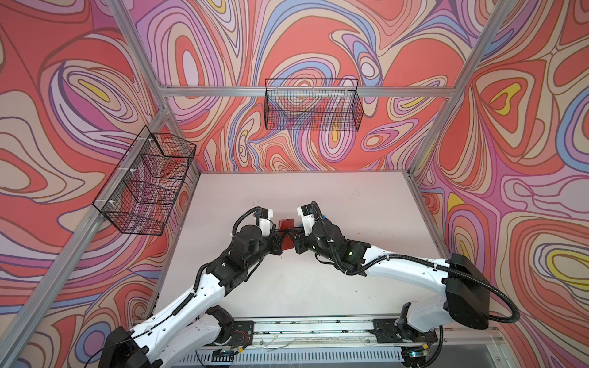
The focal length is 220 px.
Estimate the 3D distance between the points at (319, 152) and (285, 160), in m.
0.192
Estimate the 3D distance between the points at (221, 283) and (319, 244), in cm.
26.1
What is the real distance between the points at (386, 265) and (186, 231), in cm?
85.9
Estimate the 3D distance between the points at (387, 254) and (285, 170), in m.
0.835
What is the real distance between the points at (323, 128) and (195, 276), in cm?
85.2
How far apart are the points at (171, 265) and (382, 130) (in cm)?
111.4
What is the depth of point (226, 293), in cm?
55.3
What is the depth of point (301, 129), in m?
1.108
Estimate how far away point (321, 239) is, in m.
0.584
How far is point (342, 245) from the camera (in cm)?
60.7
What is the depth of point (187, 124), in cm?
104.9
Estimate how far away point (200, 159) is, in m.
1.210
